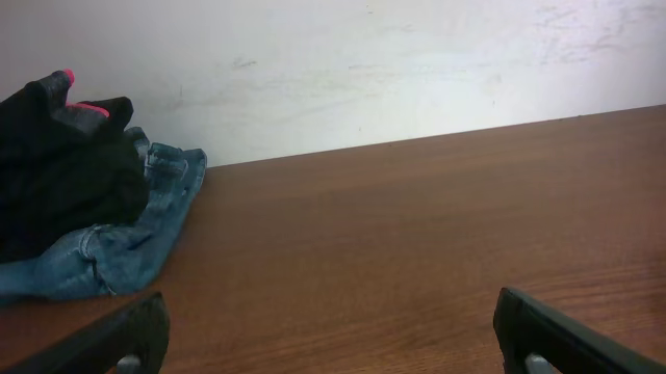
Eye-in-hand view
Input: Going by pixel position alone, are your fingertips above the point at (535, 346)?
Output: Yes
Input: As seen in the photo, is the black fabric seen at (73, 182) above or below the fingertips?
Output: Above
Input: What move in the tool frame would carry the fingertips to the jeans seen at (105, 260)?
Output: Left 227 mm / down 137 mm / forward 196 mm
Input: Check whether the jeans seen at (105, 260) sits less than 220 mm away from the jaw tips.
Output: No
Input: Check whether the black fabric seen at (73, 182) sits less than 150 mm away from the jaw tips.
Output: No
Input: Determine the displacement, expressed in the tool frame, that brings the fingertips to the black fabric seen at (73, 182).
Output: Left 271 mm / down 74 mm / forward 243 mm
